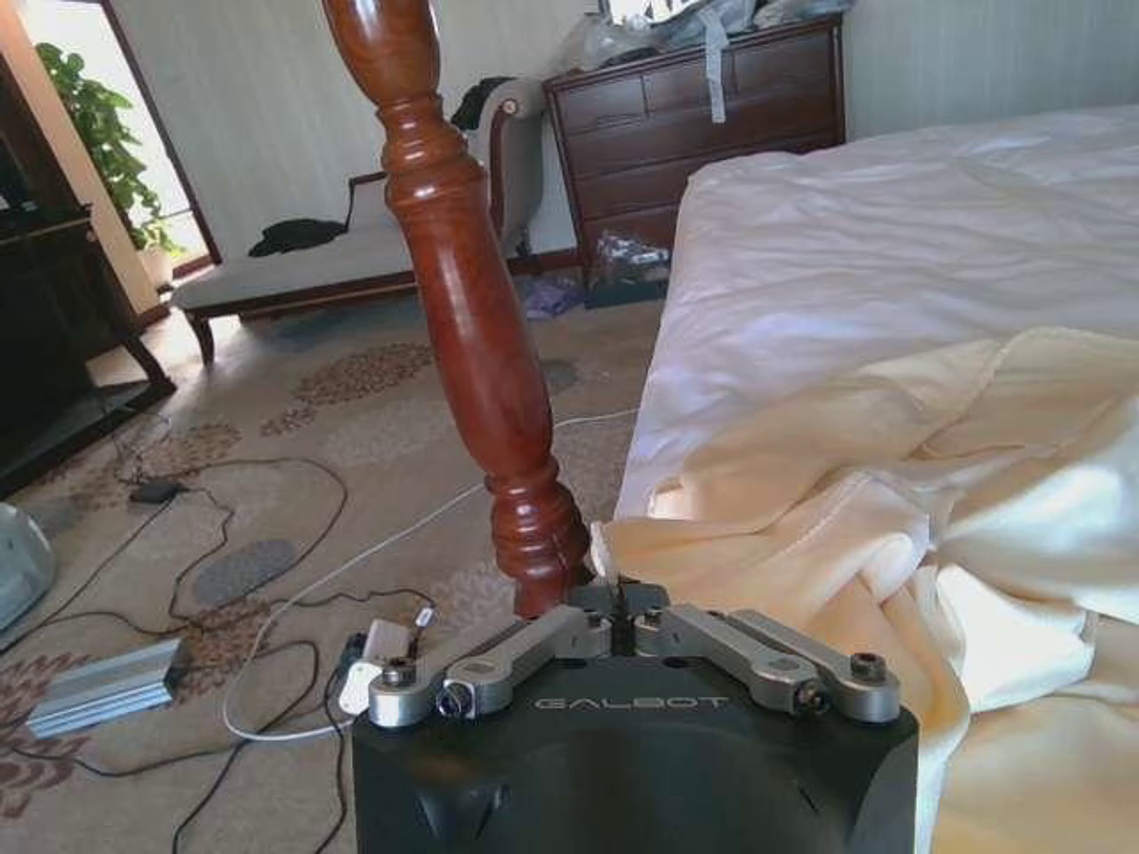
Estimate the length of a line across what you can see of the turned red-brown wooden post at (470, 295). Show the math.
Actual span ≈ 7.9 cm
Edge pixels: (426, 309), (509, 283)
Span in pixels = √((509 − 426)² + (309 − 283)²) = 87 px
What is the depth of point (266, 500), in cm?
200.2
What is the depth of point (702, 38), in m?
2.725
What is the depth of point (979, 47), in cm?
297.8
